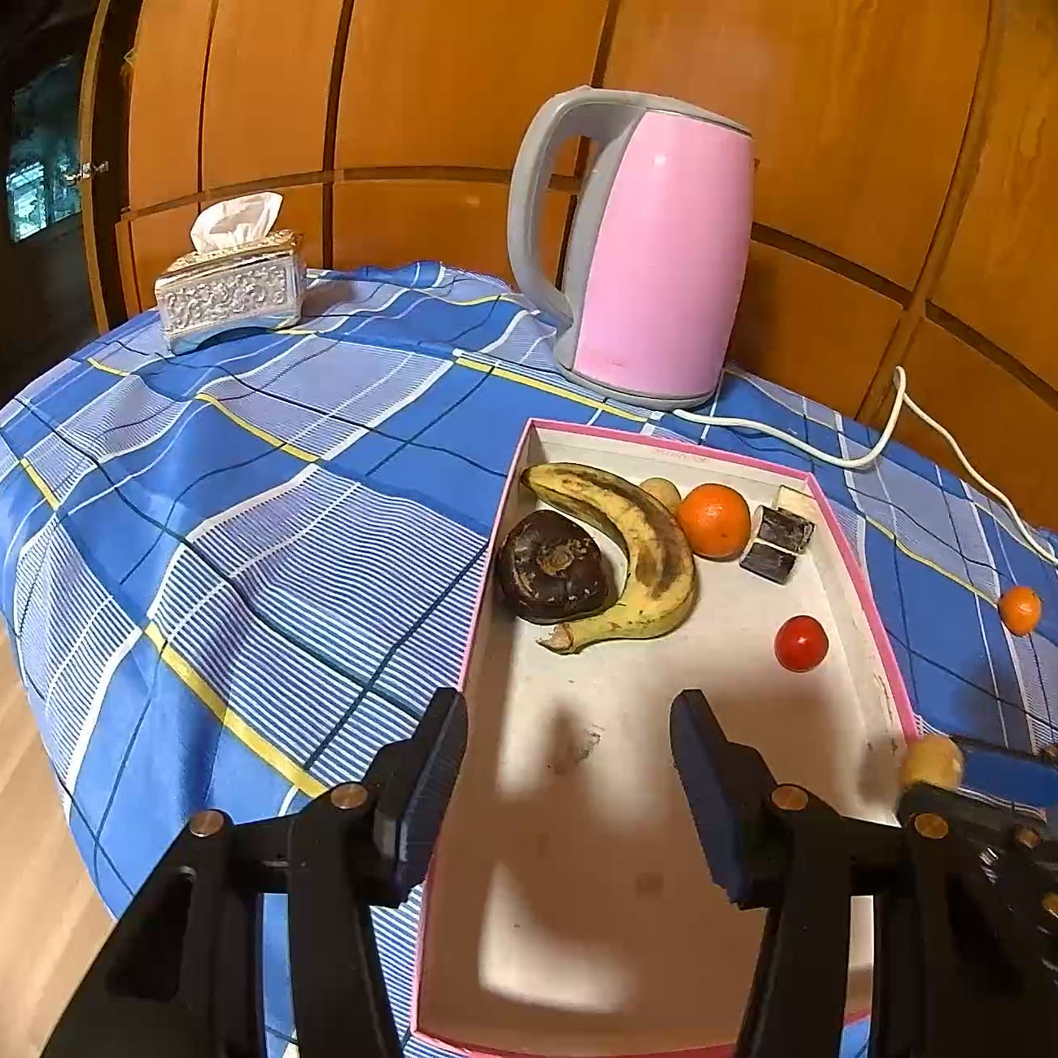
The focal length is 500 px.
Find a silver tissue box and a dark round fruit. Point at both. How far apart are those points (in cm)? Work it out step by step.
Silver tissue box: at (231, 285), depth ~ 36.8 cm
Dark round fruit: at (553, 566), depth ~ 21.1 cm
Offset across the image ~ 44.7 cm
Depth offset = 36.8 - 21.1 = 15.7 cm
Total distance = sqrt(offset across the image**2 + depth offset**2) = sqrt(44.7**2 + 15.7**2) = 47.4 cm
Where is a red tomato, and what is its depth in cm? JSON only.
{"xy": [800, 644], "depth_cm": 20.7}
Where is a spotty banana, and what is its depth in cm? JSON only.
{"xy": [636, 554], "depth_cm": 23.1}
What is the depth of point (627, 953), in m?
0.128
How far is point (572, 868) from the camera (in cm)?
14.8
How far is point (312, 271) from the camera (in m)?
0.559
